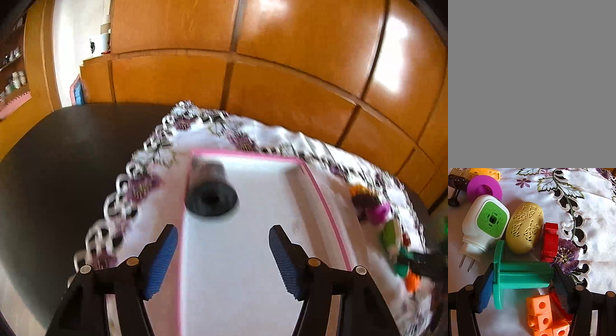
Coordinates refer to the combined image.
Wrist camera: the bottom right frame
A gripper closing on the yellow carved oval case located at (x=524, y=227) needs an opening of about 0.041 m.
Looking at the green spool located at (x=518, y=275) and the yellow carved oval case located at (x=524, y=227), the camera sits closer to the green spool.
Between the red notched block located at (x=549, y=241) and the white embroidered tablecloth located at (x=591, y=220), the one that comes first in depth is the red notched block.
